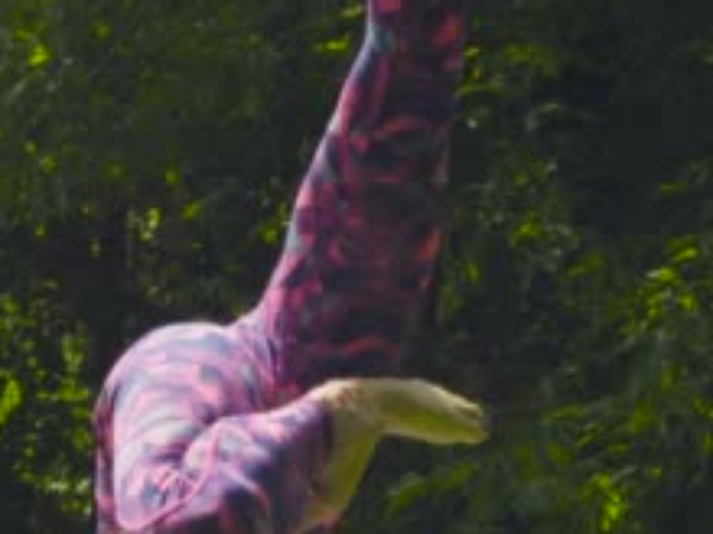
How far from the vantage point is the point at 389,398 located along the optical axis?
419 inches

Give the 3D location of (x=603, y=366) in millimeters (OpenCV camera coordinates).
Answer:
(909, 365, 21576)

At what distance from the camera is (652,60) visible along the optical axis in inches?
925

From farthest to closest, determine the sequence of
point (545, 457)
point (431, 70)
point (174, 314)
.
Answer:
point (174, 314)
point (545, 457)
point (431, 70)

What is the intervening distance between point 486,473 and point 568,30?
3.26 m

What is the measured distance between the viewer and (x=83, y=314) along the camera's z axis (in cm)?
2501

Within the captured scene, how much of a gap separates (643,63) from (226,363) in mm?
12214

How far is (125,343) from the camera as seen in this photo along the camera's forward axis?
82.0ft

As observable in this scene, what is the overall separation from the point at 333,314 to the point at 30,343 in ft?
46.7

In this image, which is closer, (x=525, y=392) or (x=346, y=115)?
(x=346, y=115)

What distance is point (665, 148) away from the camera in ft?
77.3

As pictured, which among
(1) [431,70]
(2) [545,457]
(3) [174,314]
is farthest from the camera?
(3) [174,314]

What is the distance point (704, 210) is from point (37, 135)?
2514 millimetres

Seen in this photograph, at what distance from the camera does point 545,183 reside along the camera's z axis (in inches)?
858

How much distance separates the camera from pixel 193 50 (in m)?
21.3

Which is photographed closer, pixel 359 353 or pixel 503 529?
pixel 359 353

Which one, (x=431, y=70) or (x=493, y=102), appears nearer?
(x=431, y=70)

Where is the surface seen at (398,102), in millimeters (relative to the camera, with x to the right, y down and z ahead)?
(83, -323, 11570)

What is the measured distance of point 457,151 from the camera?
22841 millimetres

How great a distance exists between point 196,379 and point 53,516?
15501mm

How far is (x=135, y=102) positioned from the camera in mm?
21654

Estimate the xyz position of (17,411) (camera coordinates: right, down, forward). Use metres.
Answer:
(-1.50, 0.64, 26.01)

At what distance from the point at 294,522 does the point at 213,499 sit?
1.32 feet
